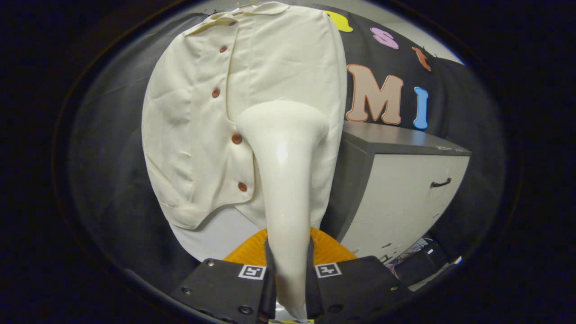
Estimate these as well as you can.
Q: What's the depth of the spot at (406, 103) in this frame? Reply in plain English.
A: Approximately 50.6 cm.
Q: Looking at this photo, is the spot at (204, 148) or the spot at (240, 77) farther from where the picture was taken? Reply in plain English.
A: The spot at (204, 148) is farther.
Q: Tell me the distance between the camera and the spot at (196, 200). Reply in plain English.
A: Around 21.0 cm.
Q: Estimate how far from the lens the spot at (247, 146) is. Reply in plain English.
A: 18.2 cm, roughly.
Q: Please estimate how far the spot at (240, 77) lies from the spot at (339, 200). Reply in plain English.
A: Roughly 26.6 cm in a straight line.
Q: For this image, determine the depth of the spot at (339, 200). Reply in plain English.
A: I'd say 23.9 cm.
Q: How far away from the viewer does the spot at (333, 171) sit? Reply in plain English.
A: Maybe 20.4 cm.
Q: Any idea how far the spot at (204, 148) is from the spot at (247, 146)? Reply in plain English.
A: Close to 6.8 cm.
